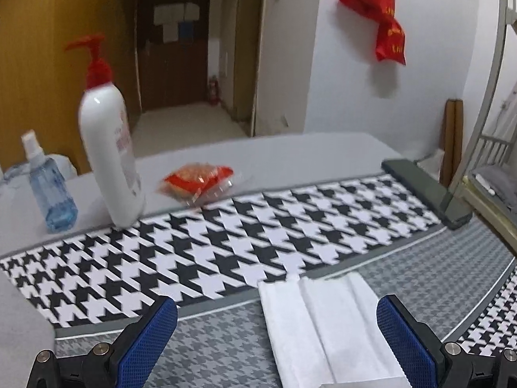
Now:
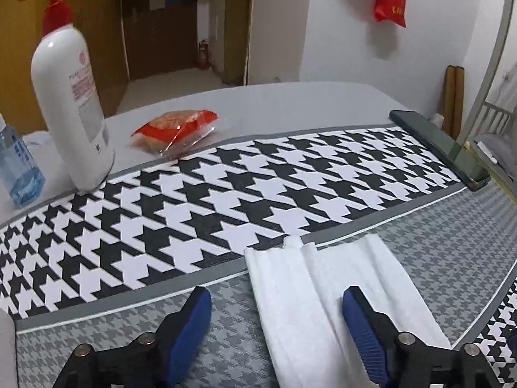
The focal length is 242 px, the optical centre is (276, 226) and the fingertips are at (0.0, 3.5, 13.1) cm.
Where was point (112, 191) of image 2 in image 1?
[146, 230]
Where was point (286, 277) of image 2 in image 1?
[287, 303]
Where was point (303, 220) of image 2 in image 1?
[301, 262]
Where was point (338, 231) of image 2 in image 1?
[328, 270]
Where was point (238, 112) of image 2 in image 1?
[250, 166]
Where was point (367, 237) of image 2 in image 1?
[349, 275]
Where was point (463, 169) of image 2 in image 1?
[444, 211]
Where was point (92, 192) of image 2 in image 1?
[127, 229]
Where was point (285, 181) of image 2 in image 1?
[288, 230]
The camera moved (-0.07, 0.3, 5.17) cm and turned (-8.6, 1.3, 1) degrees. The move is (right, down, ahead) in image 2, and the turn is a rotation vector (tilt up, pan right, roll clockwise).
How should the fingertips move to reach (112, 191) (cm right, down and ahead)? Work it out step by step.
In image 1: (146, 230)
Lens distortion: too large to triangulate
Estimated depth ≈ 17.2 cm
Right of the camera ≈ -14.1 cm
Down from the camera ≈ -3.0 cm
From the fingertips = (right, down, depth) - fingertips = (-14.1, -3.0, 17.2) - (0.0, 3.5, 13.1) = (-14.1, -6.5, 4.1) cm
Between the fingers? no
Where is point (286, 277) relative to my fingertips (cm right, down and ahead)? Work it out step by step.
In image 1: (287, 303)
Lens distortion: too large to triangulate
Estimated depth ≈ 12.5 cm
Right of the camera = (x - centre x) * depth / focal length = (286 - 276) * 12.5 / 242 = 0.5 cm
Down from the camera = (y - centre y) * depth / focal length = (277 - 226) * 12.5 / 242 = 2.6 cm
From the fingertips = (right, down, depth) - fingertips = (0.5, 2.6, 12.5) - (0.0, 3.5, 13.1) = (0.5, -0.9, -0.6) cm
Between the fingers? yes
